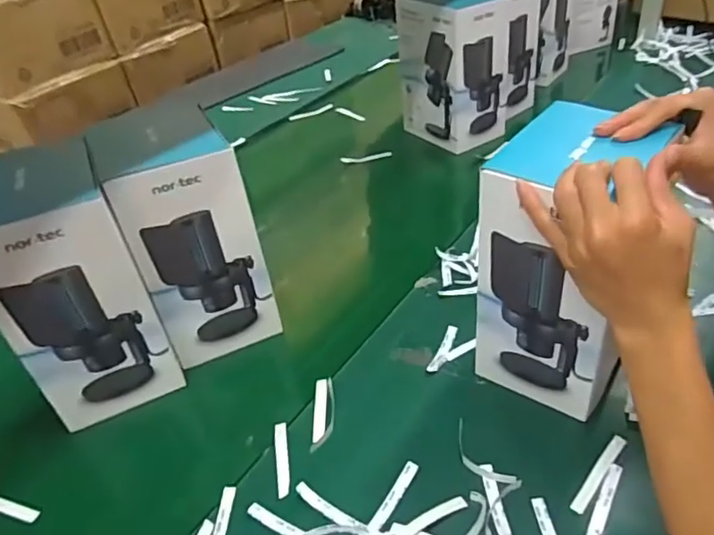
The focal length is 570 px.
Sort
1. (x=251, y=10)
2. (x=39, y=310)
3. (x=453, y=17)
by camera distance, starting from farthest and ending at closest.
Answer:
1. (x=251, y=10)
2. (x=453, y=17)
3. (x=39, y=310)

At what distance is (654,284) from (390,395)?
0.930 feet

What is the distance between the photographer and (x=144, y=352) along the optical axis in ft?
1.895

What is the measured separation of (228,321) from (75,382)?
15.2cm

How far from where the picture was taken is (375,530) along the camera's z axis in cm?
45.5

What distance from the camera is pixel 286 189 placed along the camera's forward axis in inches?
73.56

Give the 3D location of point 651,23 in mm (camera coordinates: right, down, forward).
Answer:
(676, -557, 1267)

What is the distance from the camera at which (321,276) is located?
2.103 metres

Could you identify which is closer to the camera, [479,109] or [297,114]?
[479,109]

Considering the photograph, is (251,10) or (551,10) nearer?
(551,10)

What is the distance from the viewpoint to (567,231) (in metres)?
0.389

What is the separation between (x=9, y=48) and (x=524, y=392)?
1.189 meters

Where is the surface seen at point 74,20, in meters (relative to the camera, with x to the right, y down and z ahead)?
(-0.583, -0.514, 1.252)

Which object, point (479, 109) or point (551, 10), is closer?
point (479, 109)

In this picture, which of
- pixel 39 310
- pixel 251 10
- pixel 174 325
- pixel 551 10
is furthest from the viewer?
pixel 251 10

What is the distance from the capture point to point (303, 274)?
2044 millimetres

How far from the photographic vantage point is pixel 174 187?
1.744 feet

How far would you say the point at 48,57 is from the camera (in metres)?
1.242

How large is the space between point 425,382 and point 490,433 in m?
0.086

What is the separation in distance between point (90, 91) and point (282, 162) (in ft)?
2.002

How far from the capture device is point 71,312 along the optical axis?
0.522 m

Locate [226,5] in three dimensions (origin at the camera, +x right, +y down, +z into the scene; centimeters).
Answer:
(-32.7, -66.8, 150.2)

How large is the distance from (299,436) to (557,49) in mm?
987
